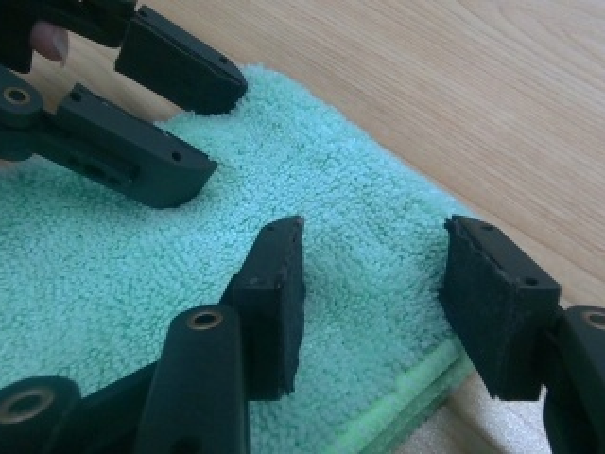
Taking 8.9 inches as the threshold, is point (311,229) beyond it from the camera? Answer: no
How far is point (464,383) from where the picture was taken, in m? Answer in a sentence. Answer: Measured from the camera, point (464,383) is 0.098 metres away.
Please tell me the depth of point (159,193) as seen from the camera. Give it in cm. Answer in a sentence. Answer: The distance from the camera to point (159,193) is 11.2 centimetres.
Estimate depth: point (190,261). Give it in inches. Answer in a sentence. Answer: The camera is separated from point (190,261) by 4.0 inches.
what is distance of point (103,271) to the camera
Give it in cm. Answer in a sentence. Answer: Point (103,271) appears at a camera distance of 10.2 centimetres.
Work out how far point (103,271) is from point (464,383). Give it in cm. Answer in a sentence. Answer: Point (103,271) and point (464,383) sit about 9.1 centimetres from each other.
